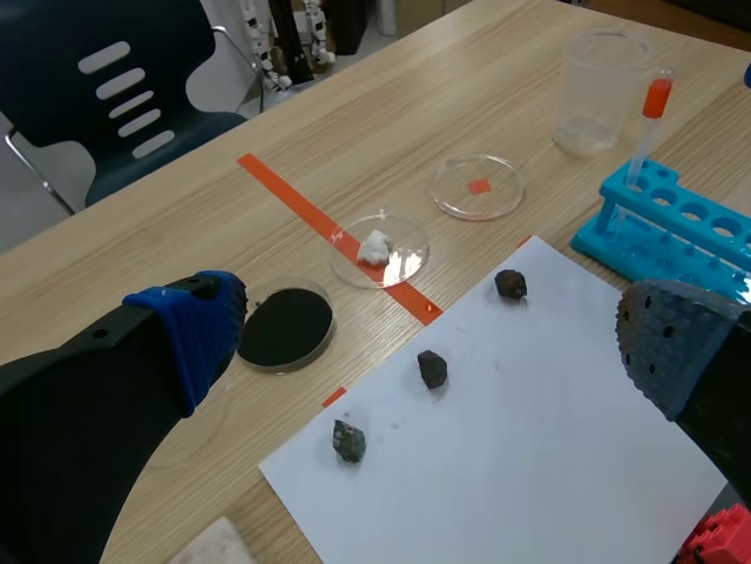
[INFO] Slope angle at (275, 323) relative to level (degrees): 3 deg
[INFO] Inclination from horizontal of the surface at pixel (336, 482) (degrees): 1 deg
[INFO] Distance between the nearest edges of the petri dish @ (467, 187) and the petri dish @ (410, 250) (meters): 0.032 m
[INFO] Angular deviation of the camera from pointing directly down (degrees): 39 deg
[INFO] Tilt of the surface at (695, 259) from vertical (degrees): 75 deg
